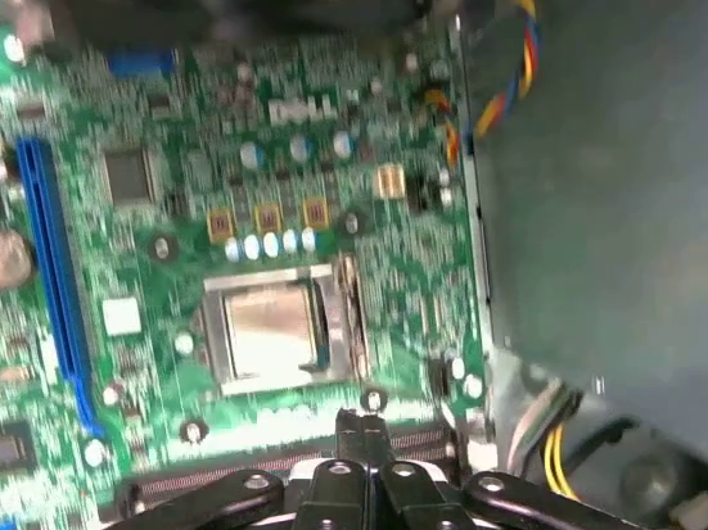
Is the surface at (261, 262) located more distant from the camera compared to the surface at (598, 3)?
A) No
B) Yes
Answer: B
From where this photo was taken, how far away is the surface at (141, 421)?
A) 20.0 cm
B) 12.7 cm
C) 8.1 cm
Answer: A
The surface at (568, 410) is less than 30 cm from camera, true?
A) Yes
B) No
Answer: A
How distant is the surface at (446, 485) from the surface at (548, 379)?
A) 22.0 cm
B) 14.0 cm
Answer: B
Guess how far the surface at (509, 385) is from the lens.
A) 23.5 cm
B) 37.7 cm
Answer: A
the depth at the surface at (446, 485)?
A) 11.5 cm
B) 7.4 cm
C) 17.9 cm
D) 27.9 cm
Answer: A
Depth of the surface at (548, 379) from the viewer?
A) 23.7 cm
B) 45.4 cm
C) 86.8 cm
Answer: A
